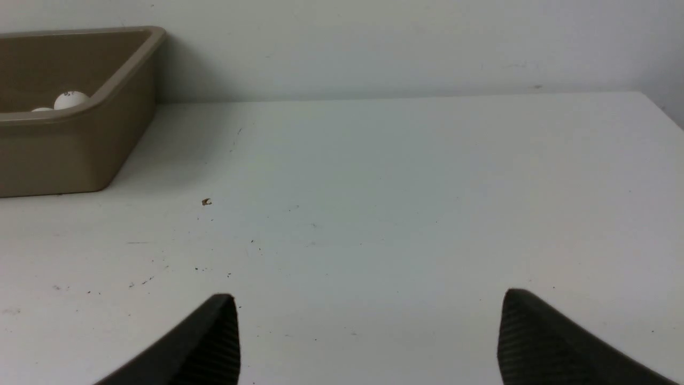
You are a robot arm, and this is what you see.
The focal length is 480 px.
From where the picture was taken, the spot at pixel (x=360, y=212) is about 15.9 inches away.
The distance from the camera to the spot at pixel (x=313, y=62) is 22.5 inches.
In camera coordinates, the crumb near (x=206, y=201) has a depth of 16.8 inches.
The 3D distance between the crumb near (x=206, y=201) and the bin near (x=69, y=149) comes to 4.6 inches.
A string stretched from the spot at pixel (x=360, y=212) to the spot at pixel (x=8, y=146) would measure 11.4 inches.
